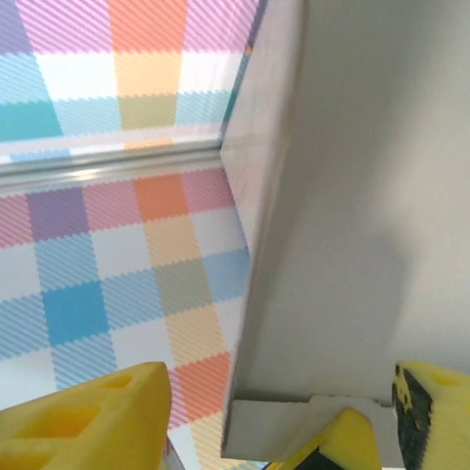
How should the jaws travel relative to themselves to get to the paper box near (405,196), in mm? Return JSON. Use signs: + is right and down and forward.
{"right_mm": 41, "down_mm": -29, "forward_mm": 50}
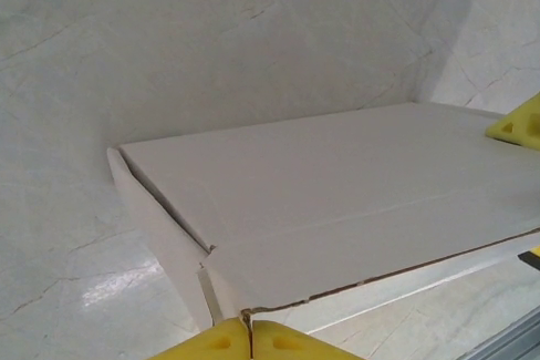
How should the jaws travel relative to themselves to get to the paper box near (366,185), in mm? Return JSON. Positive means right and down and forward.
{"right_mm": 38, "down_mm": -8, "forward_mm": 60}
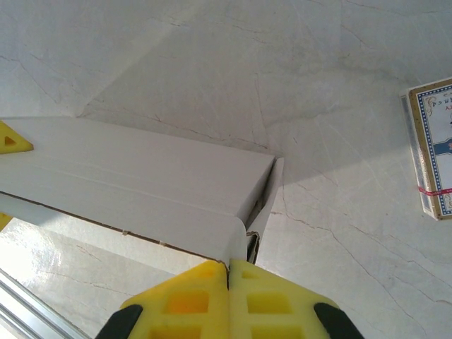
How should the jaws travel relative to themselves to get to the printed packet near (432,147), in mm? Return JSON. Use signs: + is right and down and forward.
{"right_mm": 132, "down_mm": -8, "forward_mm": 96}
